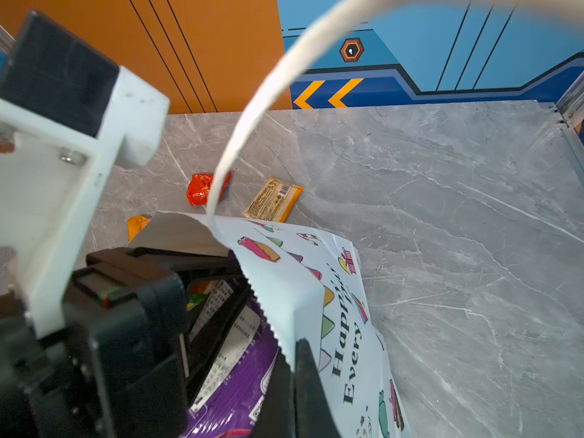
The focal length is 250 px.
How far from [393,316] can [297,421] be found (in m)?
0.34

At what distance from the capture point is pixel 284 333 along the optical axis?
85mm

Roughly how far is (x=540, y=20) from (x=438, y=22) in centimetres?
16.4

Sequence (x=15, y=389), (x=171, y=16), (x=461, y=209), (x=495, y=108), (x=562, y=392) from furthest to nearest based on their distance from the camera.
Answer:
1. (x=495, y=108)
2. (x=171, y=16)
3. (x=461, y=209)
4. (x=562, y=392)
5. (x=15, y=389)

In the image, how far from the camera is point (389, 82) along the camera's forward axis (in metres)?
0.53

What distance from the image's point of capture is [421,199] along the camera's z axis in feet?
1.44

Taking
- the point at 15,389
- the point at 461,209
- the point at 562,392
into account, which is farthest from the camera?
the point at 461,209

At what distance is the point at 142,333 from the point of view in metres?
0.07

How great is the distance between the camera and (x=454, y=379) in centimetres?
32.1

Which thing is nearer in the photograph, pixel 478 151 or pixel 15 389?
pixel 15 389

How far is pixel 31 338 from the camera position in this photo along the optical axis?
76 millimetres

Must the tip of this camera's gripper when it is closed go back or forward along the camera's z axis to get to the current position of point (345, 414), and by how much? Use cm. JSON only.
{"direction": "forward", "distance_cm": 2.3}

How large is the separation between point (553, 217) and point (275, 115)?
0.55m

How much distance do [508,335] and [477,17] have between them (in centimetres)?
48.0

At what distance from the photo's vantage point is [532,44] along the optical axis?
437 mm

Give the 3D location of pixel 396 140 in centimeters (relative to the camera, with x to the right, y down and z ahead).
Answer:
(21.5, -15.2, 50.3)

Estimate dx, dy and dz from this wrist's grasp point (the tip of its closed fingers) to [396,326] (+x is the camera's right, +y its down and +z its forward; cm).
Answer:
(15.0, 9.5, 26.0)

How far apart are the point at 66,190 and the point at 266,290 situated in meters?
0.08

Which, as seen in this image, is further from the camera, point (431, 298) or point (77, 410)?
point (431, 298)

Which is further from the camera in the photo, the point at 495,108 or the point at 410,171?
the point at 495,108

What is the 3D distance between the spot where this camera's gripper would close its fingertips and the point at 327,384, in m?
0.03

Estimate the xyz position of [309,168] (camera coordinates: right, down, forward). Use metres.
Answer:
(0.036, -0.097, 0.501)

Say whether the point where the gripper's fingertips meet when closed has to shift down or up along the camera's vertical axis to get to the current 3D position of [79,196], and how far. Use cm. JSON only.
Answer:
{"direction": "up", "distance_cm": 5.5}

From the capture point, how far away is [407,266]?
390 millimetres

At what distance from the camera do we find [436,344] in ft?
1.11

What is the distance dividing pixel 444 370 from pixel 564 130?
1.622ft

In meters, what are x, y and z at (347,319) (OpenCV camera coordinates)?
(0.033, 0.057, 0.151)
